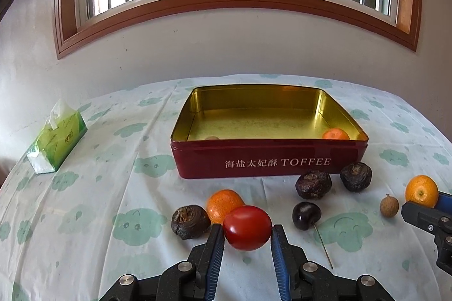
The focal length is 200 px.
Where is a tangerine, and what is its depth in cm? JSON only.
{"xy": [222, 204], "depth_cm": 15.1}
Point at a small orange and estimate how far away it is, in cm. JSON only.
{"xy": [335, 134], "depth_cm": 23.6}
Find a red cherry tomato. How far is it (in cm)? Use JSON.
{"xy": [247, 232], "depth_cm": 10.9}
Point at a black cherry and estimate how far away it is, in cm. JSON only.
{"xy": [306, 215], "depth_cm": 16.8}
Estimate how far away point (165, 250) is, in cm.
15.8
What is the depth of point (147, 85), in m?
0.47
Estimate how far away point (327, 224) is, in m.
0.18
